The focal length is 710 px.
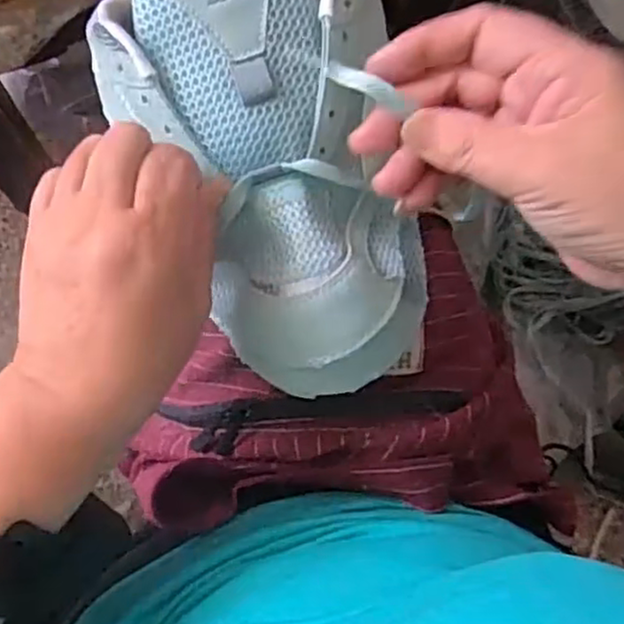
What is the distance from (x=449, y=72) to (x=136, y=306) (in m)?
0.159

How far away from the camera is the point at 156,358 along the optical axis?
0.916ft

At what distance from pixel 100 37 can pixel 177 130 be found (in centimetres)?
5.4

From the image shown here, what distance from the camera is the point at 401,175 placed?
0.988ft

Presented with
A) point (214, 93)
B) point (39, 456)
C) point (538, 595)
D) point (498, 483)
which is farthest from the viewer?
point (498, 483)

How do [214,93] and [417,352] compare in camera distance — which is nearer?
[214,93]

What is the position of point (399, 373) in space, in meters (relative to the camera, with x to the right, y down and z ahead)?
(0.043, 0.031, 0.364)

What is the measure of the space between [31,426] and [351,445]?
0.162 metres

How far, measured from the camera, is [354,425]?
0.363 m

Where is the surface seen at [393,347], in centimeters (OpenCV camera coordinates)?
(3.9, 1.7, 35.4)

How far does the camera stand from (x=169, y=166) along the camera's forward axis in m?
0.281

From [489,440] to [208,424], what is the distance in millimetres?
147

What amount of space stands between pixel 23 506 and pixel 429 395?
0.198m

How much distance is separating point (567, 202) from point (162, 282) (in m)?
0.151

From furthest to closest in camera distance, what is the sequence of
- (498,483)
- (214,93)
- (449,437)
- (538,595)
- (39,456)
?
(498,483)
(449,437)
(214,93)
(39,456)
(538,595)

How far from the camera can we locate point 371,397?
1.195 feet

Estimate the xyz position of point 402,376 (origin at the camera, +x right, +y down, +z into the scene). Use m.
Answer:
(0.045, 0.032, 0.364)

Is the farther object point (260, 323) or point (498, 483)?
point (498, 483)

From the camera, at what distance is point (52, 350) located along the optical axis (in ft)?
0.896

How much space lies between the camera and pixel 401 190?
0.998 ft

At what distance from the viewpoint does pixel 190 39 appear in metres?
0.301

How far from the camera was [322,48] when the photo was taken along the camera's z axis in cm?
31.0

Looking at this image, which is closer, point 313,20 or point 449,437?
point 313,20
